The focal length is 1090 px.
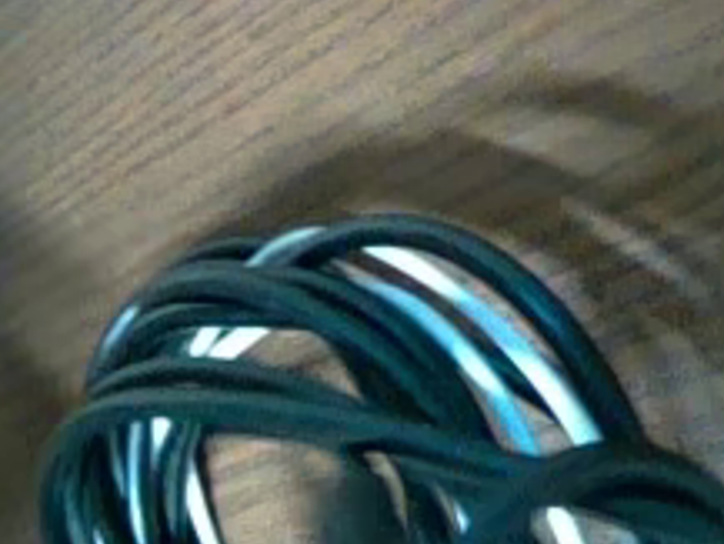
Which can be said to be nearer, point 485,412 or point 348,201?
point 485,412

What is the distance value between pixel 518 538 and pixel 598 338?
34 millimetres

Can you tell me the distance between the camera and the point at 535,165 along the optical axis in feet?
0.533

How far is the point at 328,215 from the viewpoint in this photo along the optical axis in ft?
0.598

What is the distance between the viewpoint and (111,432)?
17.9 centimetres

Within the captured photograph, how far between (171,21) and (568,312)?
0.090 m

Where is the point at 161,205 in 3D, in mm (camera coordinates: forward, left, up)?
(202, 36, 12)

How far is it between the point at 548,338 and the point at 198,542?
0.076 meters

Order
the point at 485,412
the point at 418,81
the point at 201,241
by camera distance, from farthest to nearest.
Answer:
1. the point at 201,241
2. the point at 418,81
3. the point at 485,412

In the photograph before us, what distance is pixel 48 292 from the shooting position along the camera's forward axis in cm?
21.9

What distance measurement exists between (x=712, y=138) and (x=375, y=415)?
0.060 metres

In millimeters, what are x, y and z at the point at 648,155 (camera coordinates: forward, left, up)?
(153, -41, 16)

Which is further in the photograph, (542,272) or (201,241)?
(201,241)

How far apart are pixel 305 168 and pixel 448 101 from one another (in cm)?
2.9

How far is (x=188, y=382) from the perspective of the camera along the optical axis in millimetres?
171

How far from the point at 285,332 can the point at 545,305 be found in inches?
1.62

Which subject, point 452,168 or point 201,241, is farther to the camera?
point 201,241

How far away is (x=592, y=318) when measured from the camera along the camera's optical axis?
6.21 inches

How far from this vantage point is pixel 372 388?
0.159m

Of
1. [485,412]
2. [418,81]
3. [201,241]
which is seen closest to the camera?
[485,412]

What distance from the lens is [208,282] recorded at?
0.566 ft

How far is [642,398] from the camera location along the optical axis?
0.154 meters

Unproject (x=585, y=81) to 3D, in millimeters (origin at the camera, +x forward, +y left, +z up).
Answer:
(158, -33, 27)
